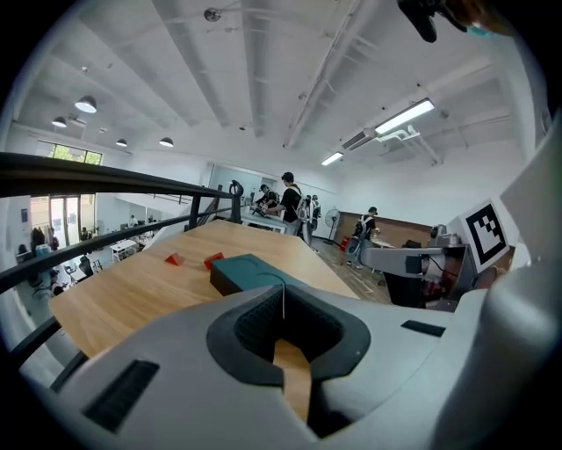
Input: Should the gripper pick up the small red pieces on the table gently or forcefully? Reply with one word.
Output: Gently
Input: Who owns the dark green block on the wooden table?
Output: The photo can't tell me who owns it.
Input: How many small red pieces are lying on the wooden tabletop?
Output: There are two small red pieces on the tabletop.
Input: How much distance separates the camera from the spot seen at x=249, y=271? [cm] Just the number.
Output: 33
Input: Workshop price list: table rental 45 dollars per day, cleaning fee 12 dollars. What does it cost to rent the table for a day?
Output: 45 dollars per day
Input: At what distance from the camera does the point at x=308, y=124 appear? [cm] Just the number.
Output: 332
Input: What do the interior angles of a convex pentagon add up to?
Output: The interior angles of a convex pentagon add up to 540 degrees.
